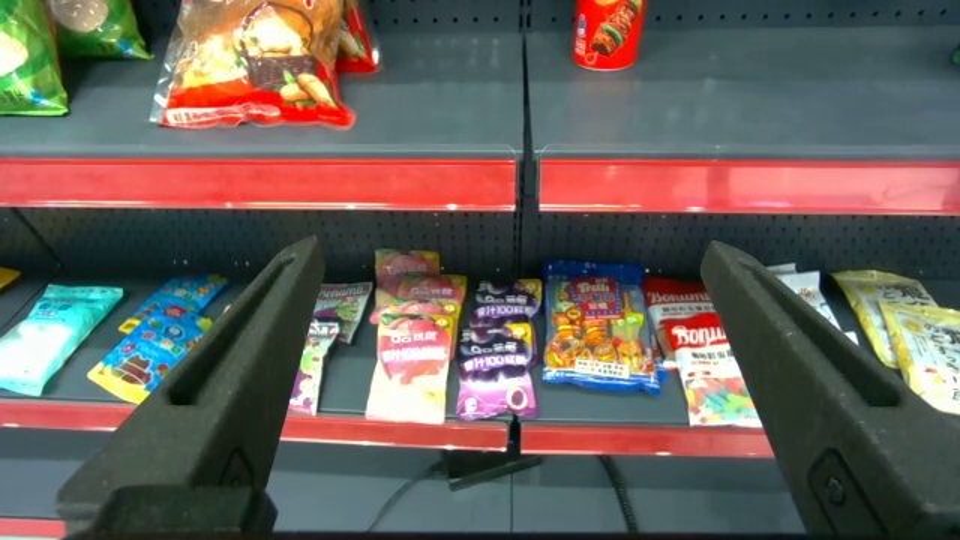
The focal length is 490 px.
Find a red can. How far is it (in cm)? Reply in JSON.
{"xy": [608, 21], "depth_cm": 46.2}
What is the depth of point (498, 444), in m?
0.670
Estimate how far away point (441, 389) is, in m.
0.685
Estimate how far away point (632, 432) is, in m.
0.654
